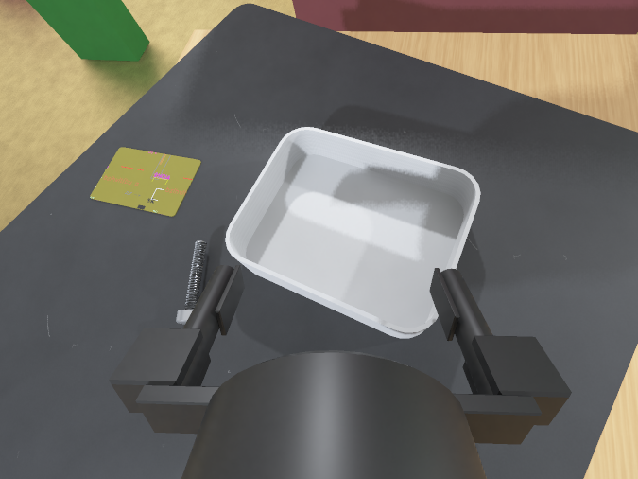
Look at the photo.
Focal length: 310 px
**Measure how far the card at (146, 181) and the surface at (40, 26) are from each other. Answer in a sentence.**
A straight line from the card at (146, 181) to the surface at (40, 26) would be 88.8 inches long.

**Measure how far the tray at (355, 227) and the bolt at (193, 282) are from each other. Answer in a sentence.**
A straight line from the tray at (355, 227) to the bolt at (193, 282) would be 4.6 inches long.

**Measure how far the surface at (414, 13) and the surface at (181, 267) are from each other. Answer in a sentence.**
A straight line from the surface at (414, 13) to the surface at (181, 267) would be 23.4 inches long.

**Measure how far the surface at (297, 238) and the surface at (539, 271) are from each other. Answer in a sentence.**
A straight line from the surface at (297, 238) to the surface at (539, 271) would be 6.1 inches long.

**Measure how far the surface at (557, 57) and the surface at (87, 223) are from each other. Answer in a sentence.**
A straight line from the surface at (557, 57) to the surface at (87, 223) would be 15.9 inches long.

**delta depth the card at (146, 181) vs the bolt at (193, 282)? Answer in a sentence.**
From the camera, the card at (146, 181) is more distant than the bolt at (193, 282) by 2.1 inches.

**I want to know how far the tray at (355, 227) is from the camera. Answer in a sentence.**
In this image, the depth of the tray at (355, 227) is roughly 8.5 inches.

